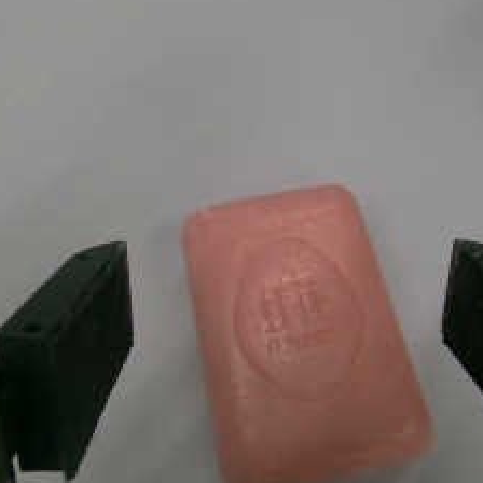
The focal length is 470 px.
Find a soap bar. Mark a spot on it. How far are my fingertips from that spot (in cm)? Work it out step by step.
Where the fingertips would meet: pixel (279, 275), depth: about 11.4 cm
Soap bar: pixel (313, 389), depth: about 11.4 cm
Ahead = object depth - fingertip depth = 11.4 - 11.4 = 0.0 cm
Right of the fingertips: about 0.8 cm
Down from the fingertips: about 2.8 cm
Total distance = sqrt(ahead^2 + right^2 + down^2) = sqrt(0.0^2 + 0.8^2 + 2.8^2) = 2.9 cm
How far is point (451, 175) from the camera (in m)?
0.168
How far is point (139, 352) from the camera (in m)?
0.145
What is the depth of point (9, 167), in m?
0.174
